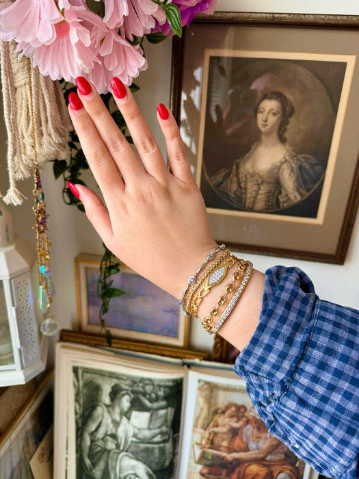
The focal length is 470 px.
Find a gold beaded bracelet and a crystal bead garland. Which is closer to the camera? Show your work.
Gold beaded bracelet: pixel (233, 300), depth ≈ 36.8 cm
Crystal bead garland: pixel (42, 237), depth ≈ 48.0 cm
Compare the depths: 36.8 < 48.0
Closer: gold beaded bracelet
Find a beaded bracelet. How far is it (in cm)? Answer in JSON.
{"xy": [225, 295], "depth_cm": 36.9}
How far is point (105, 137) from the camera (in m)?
0.37
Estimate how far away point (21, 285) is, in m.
0.47
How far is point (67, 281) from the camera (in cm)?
64.1
